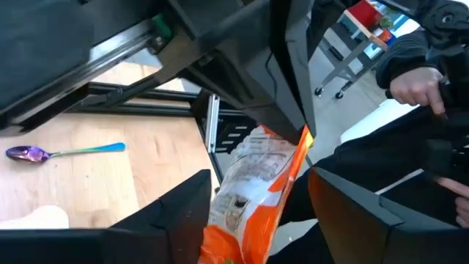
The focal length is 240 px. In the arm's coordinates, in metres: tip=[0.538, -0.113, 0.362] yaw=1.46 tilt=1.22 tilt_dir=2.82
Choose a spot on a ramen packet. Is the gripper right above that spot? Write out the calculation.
Ramen packet: pixel (248, 202)
Going straight down, the gripper lands at: (235, 197)
Gap right in the image ≈ 0.005 m
Gap up in the image ≈ -0.002 m
Image right, in the arm's axes = (cos(yaw), sin(yaw)) = (cos(1.46), sin(1.46)) = (0.111, 0.994)
Image up, in the arm's axes = (-sin(yaw), cos(yaw)) = (-0.994, 0.111)
Move = gap right × image right + gap up × image up = 0.005 × (0.111, 0.994) + (-0.002) × (-0.994, 0.111) = (0.003, 0.005) m
Goal = tip + move = (0.538, -0.113) + (0.003, 0.005) = (0.541, -0.108) m
Length of the move = √(0.003² + 0.005²) = 0.006 m
Lined up (within 0.02 m)? 0.006 < 0.02, so yes
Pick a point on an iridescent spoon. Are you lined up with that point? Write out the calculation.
Iridescent spoon: pixel (28, 153)
Going straight down, the gripper lands at: (235, 197)
Gap right in the image ≈ -0.202 m
Gap up in the image ≈ 0.182 m
Image right, in the arm's axes = (cos(yaw), sin(yaw)) = (cos(1.46), sin(1.46)) = (0.111, 0.994)
Image up, in the arm's axes = (-sin(yaw), cos(yaw)) = (-0.994, 0.111)
Move = gap right × image right + gap up × image up = -0.202 × (0.111, 0.994) + 0.182 × (-0.994, 0.111) = (-0.203, -0.181) m
Goal = tip + move = (0.538, -0.113) + (-0.203, -0.181) = (0.335, -0.294) m
Length of the move = √((-0.203)² + (-0.181)²) = 0.272 m
Lined up (within 0.02 m)? 0.272 ≥ 0.02, so no
